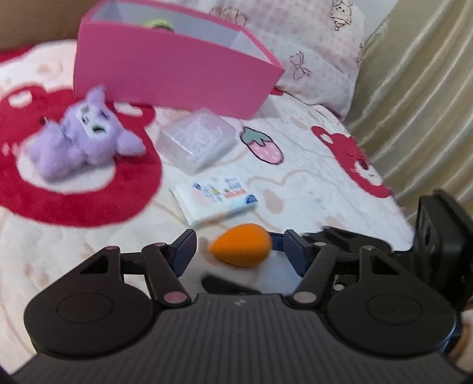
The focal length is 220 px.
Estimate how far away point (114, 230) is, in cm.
14.2
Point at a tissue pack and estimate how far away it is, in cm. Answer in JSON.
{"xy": [215, 198], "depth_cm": 18.8}
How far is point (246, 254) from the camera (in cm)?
15.9
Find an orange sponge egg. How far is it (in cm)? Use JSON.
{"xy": [241, 245], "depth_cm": 15.8}
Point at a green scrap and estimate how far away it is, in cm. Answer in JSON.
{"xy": [156, 23], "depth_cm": 26.8}
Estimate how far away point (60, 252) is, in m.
0.108
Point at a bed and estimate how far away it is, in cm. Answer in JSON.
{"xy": [310, 177], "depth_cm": 30.5}
